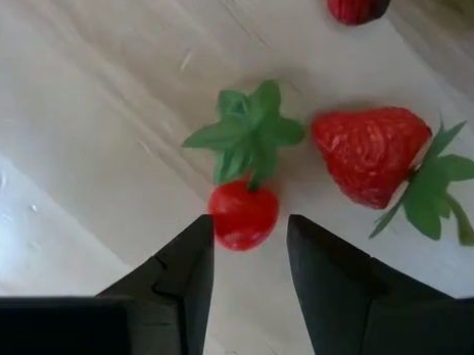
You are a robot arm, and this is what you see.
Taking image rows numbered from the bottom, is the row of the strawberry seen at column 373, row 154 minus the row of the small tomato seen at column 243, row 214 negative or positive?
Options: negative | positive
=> positive
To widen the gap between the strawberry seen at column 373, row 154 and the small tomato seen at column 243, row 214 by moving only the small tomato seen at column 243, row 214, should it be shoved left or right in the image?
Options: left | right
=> left
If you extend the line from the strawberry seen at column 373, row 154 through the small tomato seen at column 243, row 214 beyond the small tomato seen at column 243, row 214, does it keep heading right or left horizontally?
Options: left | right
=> left
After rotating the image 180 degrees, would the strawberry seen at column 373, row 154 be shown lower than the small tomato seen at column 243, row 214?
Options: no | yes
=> yes
